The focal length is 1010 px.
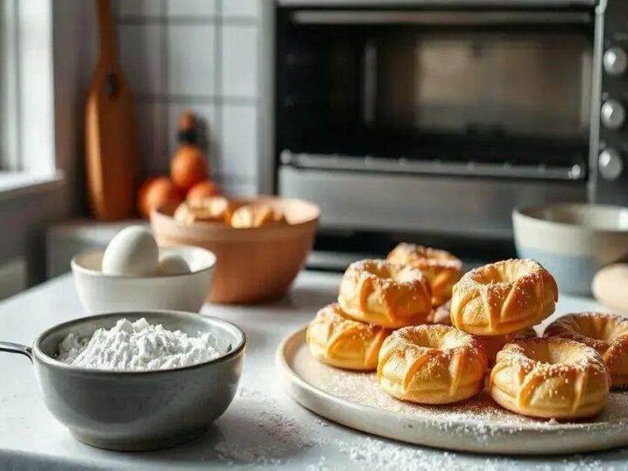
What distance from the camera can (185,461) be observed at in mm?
881

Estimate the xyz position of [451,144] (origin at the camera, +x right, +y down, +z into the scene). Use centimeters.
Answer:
(28, -19, 205)

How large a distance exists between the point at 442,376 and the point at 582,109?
116cm

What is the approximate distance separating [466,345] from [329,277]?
2.09 feet

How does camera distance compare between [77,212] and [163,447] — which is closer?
[163,447]

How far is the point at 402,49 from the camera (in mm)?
2075

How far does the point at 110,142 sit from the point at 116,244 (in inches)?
43.1

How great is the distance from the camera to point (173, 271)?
1235mm

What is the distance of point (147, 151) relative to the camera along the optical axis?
242cm

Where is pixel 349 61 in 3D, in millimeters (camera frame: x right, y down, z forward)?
(73, -361, 2087)

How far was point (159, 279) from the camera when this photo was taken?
1.19 m

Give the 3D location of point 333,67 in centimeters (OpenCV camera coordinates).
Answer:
(4, -35, 209)

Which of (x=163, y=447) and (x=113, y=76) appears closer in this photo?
(x=163, y=447)

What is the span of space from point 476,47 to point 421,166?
0.28 m

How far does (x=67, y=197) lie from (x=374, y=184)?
0.74 m

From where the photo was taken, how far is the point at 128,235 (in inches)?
48.3

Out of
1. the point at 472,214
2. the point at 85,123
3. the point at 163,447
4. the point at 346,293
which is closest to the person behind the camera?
the point at 163,447

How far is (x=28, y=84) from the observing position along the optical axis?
2.21m

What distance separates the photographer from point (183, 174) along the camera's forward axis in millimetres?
2254

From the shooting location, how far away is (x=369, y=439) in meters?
0.93

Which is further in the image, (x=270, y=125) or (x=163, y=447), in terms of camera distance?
(x=270, y=125)

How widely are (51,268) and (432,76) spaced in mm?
910

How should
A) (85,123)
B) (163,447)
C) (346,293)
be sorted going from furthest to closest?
(85,123), (346,293), (163,447)
